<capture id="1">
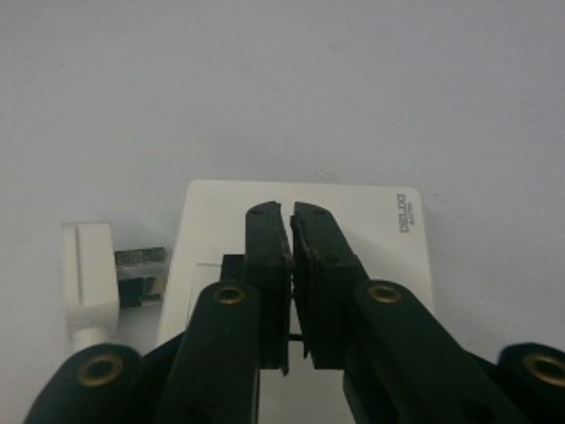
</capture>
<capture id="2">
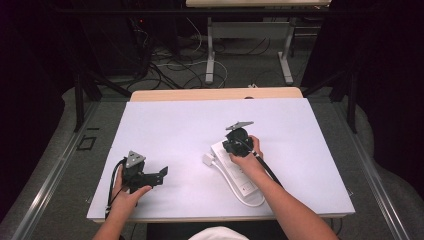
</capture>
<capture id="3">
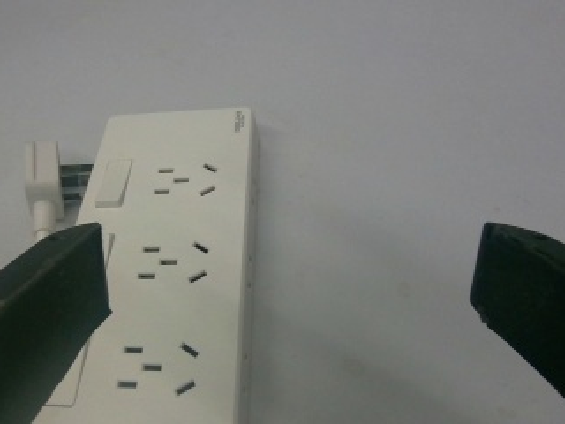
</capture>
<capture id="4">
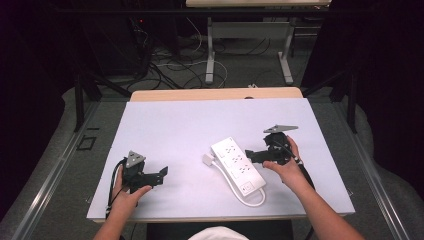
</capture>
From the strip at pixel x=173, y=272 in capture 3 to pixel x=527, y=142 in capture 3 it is 7.8 inches.
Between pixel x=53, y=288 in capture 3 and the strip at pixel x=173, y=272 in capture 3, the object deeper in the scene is the strip at pixel x=173, y=272 in capture 3.
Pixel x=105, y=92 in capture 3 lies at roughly 10.3 inches from the camera.
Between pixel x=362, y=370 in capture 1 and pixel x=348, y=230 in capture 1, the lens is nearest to pixel x=362, y=370 in capture 1.
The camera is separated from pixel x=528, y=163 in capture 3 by 8.4 inches.
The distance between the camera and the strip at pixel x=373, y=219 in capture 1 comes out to 5.2 inches.
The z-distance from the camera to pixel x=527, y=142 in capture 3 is 8.6 inches.
